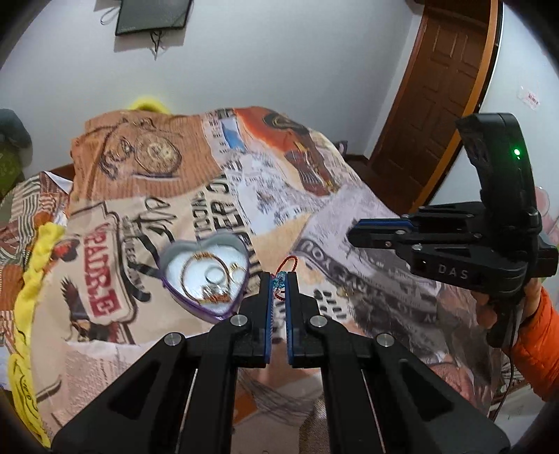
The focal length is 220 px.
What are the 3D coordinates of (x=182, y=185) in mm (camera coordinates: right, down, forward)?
(-218, -89, 440)

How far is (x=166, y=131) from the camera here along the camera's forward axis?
0.504 metres

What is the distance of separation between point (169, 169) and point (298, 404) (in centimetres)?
50.3

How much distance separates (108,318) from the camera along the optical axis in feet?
0.523

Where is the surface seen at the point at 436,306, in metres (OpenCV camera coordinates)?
(0.201, 0.105, 0.206)

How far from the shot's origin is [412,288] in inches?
9.64

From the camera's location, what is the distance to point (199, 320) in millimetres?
199

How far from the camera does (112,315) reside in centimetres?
16.6

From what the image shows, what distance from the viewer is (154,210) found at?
0.330m

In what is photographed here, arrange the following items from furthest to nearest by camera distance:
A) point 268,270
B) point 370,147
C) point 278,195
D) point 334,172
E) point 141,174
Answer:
point 370,147 → point 334,172 → point 141,174 → point 278,195 → point 268,270

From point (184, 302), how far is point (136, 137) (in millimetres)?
432

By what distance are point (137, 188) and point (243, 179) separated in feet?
0.744

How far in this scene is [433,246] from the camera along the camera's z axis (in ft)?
0.377

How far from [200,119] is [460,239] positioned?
75.9 cm

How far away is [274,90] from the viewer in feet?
4.134

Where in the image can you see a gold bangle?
[196,269]

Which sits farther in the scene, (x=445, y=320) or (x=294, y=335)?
(x=445, y=320)

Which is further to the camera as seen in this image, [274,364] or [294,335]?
[274,364]
